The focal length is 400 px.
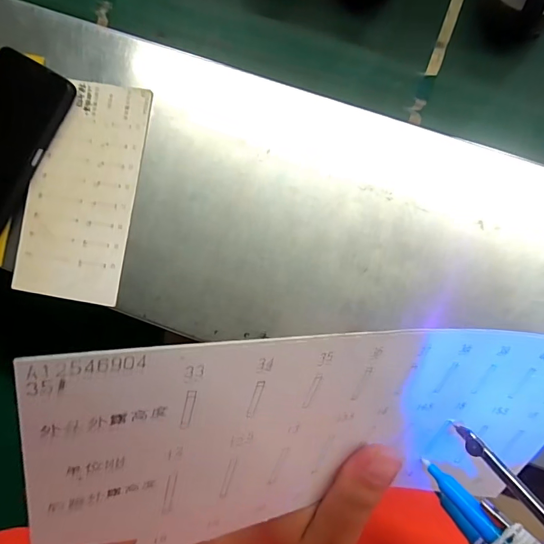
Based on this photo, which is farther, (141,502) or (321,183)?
(321,183)

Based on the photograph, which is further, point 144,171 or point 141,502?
point 144,171

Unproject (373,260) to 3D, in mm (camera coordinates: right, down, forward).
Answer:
(86, -9, 339)

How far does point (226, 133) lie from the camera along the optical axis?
1.181 ft

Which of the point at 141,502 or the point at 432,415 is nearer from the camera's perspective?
the point at 141,502

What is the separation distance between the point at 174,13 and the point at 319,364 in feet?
1.344

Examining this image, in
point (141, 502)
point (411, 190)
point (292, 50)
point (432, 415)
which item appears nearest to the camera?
point (141, 502)

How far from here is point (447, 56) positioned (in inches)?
14.47

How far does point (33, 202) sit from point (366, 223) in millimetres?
298

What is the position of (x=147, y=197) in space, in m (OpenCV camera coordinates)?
(-0.109, -0.065, 0.366)

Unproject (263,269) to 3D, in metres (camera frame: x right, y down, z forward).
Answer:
(-0.006, -0.002, 0.350)

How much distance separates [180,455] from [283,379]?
3.4 centimetres

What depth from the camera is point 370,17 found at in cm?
38.2

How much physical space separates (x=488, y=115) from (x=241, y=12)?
249mm

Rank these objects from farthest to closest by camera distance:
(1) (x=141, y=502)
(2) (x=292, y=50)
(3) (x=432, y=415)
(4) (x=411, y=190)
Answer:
(2) (x=292, y=50)
(4) (x=411, y=190)
(3) (x=432, y=415)
(1) (x=141, y=502)

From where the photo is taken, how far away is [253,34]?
39.1 centimetres

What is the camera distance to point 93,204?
0.372m

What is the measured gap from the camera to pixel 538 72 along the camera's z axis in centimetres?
35.8

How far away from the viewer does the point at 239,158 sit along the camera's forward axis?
356mm

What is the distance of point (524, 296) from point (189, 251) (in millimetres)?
283

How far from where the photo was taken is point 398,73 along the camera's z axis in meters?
0.372

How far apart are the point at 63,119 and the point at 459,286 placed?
0.374 meters

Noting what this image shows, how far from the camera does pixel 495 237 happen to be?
1.075 ft
